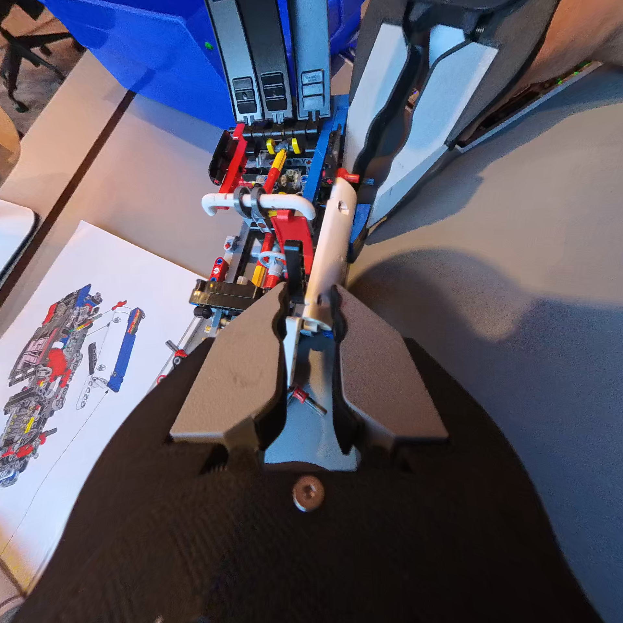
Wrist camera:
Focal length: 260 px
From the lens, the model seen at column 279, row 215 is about 16 cm away.
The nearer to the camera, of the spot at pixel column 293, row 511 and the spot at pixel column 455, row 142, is the spot at pixel column 293, row 511.
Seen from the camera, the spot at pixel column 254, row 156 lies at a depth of 20 cm.
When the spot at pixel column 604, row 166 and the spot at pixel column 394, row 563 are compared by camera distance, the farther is the spot at pixel column 604, row 166.
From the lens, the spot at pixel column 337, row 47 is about 27 cm away.
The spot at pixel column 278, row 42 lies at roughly 16 cm from the camera.
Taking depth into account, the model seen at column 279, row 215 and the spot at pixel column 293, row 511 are 15 cm apart.
